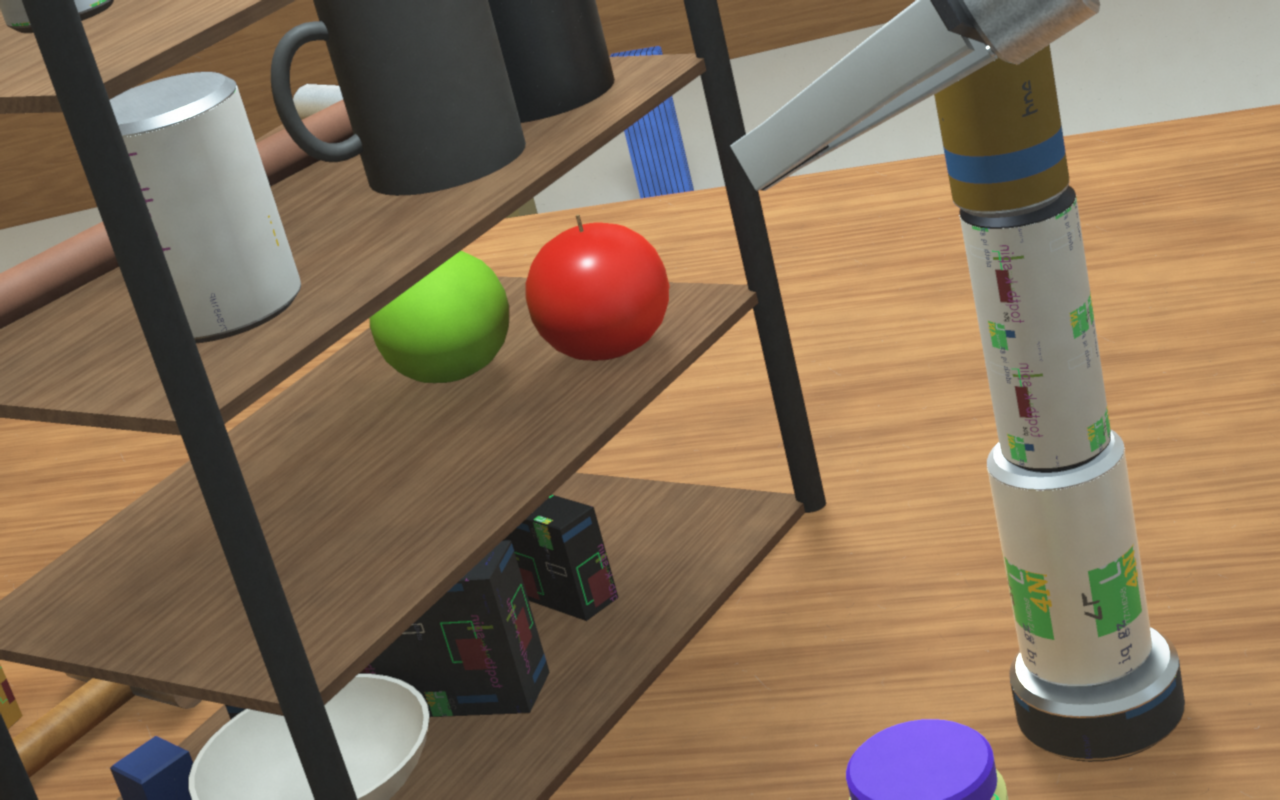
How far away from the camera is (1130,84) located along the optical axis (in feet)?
12.927

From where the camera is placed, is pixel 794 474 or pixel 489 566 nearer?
pixel 489 566

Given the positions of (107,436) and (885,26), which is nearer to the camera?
(885,26)

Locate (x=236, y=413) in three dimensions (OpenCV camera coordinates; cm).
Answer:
(-17.6, 0.6, 90.3)

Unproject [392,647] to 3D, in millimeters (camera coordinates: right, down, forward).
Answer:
(-141, 141, 1178)

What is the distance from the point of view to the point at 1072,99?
393.9 centimetres

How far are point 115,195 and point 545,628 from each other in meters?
0.503

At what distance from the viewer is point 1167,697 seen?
1.027 meters

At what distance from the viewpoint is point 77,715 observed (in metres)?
1.266

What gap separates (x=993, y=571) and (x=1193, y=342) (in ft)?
0.972

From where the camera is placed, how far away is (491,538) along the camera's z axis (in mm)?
1057

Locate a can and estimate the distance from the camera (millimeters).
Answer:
[209, 202], 940 millimeters

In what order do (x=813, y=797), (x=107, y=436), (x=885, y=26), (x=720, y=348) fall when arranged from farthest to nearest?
(x=107, y=436), (x=720, y=348), (x=813, y=797), (x=885, y=26)

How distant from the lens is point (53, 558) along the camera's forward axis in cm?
151.6

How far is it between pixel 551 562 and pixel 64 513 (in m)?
0.512

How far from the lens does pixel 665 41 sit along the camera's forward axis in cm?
465.1

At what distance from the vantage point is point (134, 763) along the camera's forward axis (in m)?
1.162

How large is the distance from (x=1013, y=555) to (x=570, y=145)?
320mm
